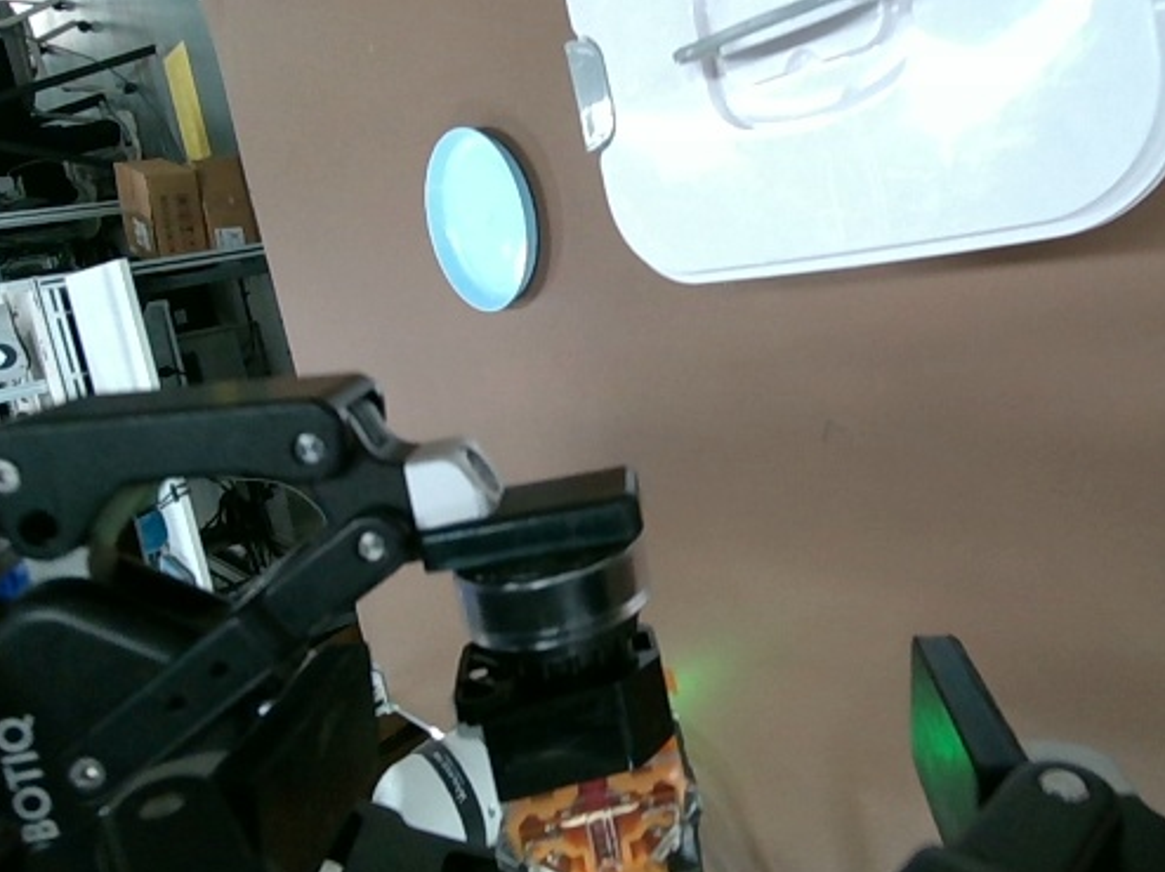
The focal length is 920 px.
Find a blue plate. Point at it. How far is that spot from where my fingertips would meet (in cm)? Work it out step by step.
Where the fingertips would meet: pixel (643, 656), depth ≈ 16.4 cm
Blue plate: pixel (479, 203), depth ≈ 89.0 cm
Ahead = object depth - fingertip depth = 89.0 - 16.4 = 72.6 cm
Right of the fingertips ≈ -20.7 cm
Down from the fingertips ≈ -17.7 cm
Total distance = sqrt(ahead^2 + right^2 + down^2) = sqrt(72.6^2 + (-20.7)^2 + (-17.7)^2) = 77.5 cm
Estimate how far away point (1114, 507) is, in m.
0.53
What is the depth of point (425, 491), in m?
0.15
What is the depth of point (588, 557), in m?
0.15
